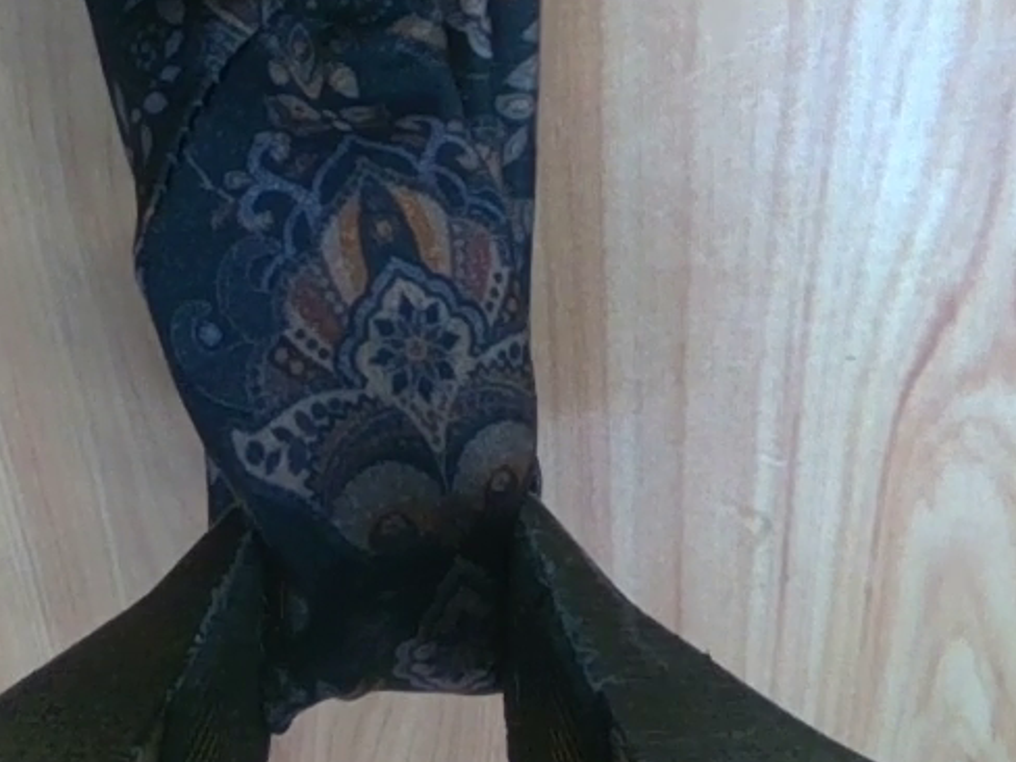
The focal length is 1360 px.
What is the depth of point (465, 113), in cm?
13.0
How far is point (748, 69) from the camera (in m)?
0.141
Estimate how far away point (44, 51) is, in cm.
14.5
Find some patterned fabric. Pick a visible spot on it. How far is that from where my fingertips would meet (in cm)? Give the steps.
Where the fingertips would meet: at (390, 530), depth ~ 14.9 cm
Patterned fabric: at (319, 69), depth ~ 12.8 cm
Forward = object depth - fingertip depth = 12.8 - 14.9 = -2.1 cm
Right of the fingertips ~ -0.7 cm
Down from the fingertips ~ -4.6 cm
Total distance = sqrt(forward**2 + right**2 + down**2) = sqrt((-2.1)**2 + (-0.7)**2 + (-4.6)**2) = 5.1 cm
